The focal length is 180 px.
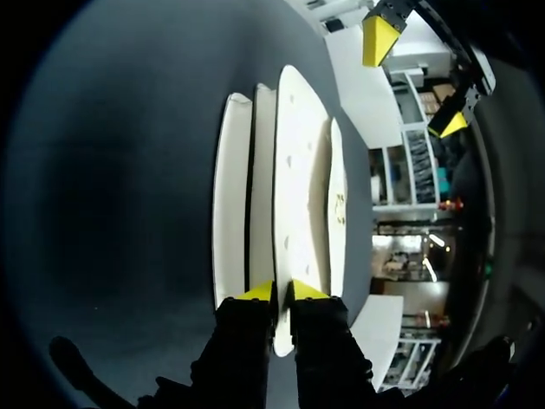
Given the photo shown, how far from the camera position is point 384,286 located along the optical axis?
3.088 metres

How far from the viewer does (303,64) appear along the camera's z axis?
10.51 inches

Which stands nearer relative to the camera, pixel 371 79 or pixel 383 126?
pixel 371 79

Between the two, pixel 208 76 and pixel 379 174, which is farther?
pixel 379 174

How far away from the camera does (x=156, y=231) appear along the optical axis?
95mm

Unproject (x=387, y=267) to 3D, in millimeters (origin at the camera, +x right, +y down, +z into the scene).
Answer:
(2362, 1282, 3084)

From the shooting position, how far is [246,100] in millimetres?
152

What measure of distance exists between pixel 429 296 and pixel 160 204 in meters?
3.868

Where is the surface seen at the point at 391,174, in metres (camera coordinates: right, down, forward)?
(1.719, -0.454, 2.253)

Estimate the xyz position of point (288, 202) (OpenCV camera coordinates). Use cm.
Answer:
(0.9, -0.1, 10.3)

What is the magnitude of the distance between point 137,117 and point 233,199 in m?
0.094

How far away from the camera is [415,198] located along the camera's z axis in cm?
185.2

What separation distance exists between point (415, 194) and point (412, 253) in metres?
1.633

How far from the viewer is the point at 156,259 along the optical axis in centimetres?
9.2

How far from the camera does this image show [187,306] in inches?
4.05

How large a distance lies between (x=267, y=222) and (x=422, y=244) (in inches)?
149.37

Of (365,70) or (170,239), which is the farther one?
(365,70)

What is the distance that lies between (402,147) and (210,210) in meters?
2.972

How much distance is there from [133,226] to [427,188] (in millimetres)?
2676

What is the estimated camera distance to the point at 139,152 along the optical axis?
8.7cm

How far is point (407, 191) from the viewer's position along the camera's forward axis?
207.4 cm

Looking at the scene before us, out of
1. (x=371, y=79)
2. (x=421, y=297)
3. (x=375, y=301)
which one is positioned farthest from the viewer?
(x=421, y=297)

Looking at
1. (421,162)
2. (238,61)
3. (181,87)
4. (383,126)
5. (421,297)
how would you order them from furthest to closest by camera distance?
1. (421,297)
2. (421,162)
3. (383,126)
4. (238,61)
5. (181,87)
